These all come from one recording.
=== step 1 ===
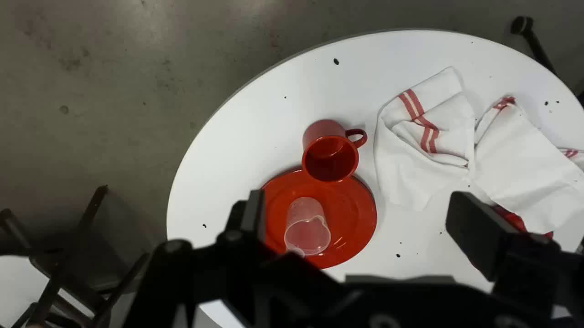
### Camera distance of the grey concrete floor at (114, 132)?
~155.1 cm.

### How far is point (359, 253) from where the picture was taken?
~76.1 cm.

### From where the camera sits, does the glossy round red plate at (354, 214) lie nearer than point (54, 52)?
Yep.

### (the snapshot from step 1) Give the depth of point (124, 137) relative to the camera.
~156.5 cm.

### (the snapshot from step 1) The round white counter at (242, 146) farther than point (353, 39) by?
~9.4 cm.

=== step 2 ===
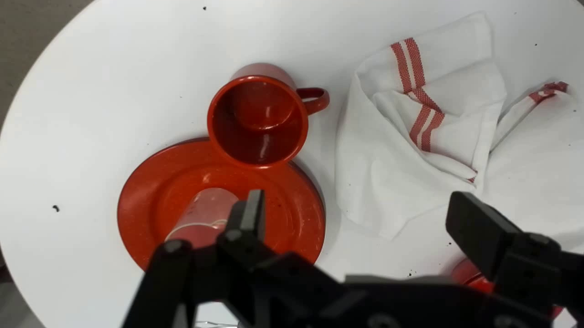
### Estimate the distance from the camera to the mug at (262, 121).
~38.3 cm.

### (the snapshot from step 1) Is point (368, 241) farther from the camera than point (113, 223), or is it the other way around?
Point (113, 223).

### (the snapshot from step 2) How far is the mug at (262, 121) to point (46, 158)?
~27.6 cm.

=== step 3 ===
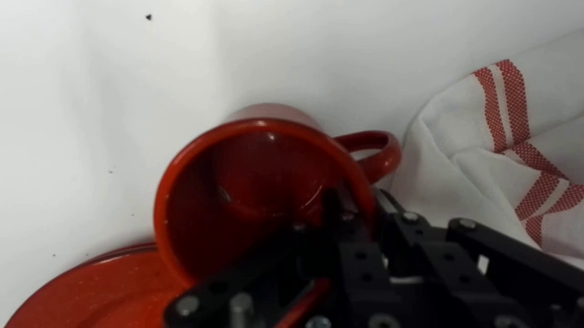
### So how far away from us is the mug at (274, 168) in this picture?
~20.8 cm.

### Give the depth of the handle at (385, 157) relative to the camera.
~16.3 cm.

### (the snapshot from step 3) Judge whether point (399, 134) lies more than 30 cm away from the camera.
Nope.

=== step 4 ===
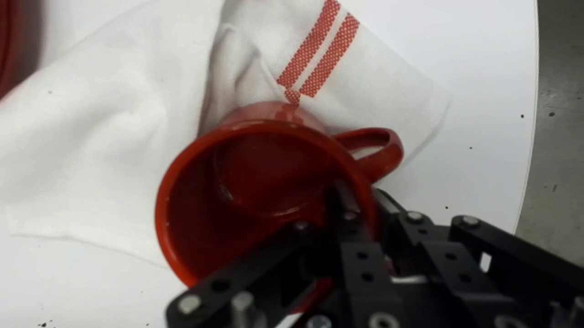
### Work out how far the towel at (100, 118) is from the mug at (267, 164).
~9.6 cm.

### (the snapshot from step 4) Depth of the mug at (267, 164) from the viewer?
~20.6 cm.

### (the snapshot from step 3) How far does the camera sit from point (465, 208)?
~18.8 cm.

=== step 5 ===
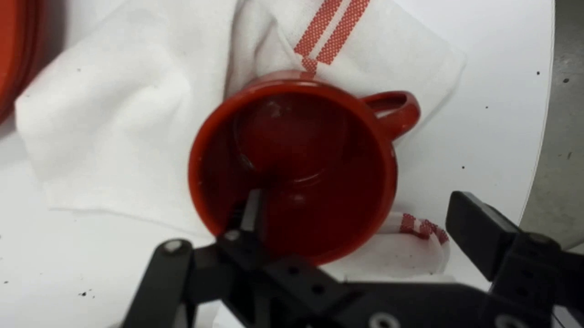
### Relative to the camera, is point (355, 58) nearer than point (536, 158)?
Yep.

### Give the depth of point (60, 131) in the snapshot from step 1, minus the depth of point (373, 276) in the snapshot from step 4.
145.2 cm.

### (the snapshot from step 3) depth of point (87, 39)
~19.5 cm.

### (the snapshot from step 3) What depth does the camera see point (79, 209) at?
~22.6 cm.

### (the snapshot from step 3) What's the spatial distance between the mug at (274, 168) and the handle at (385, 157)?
~7.2 cm.

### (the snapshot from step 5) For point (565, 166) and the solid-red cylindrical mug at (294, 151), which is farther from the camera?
Point (565, 166).

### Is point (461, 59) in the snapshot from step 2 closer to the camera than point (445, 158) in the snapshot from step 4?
Nope.

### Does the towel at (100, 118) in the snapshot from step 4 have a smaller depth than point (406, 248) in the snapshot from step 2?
Yep.

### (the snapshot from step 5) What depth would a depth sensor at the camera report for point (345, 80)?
~20.4 cm.

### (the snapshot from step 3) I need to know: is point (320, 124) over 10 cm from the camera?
Yep.

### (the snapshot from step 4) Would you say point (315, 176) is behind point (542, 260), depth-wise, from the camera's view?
Yep.

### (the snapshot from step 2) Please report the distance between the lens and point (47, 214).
~45.4 cm.

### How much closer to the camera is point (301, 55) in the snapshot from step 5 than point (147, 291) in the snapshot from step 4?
7.7 cm.

